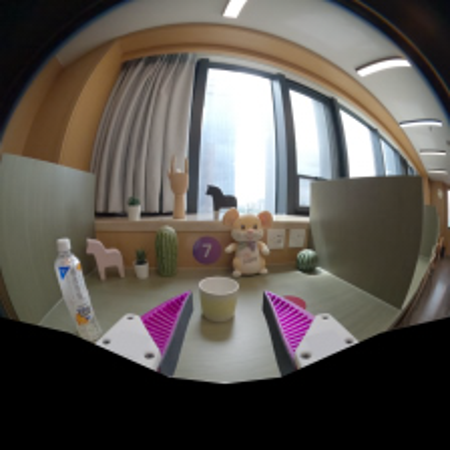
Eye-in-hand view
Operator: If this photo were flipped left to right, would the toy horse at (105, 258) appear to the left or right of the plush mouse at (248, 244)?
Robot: Right
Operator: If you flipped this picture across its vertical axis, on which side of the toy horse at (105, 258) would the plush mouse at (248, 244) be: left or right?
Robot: Left
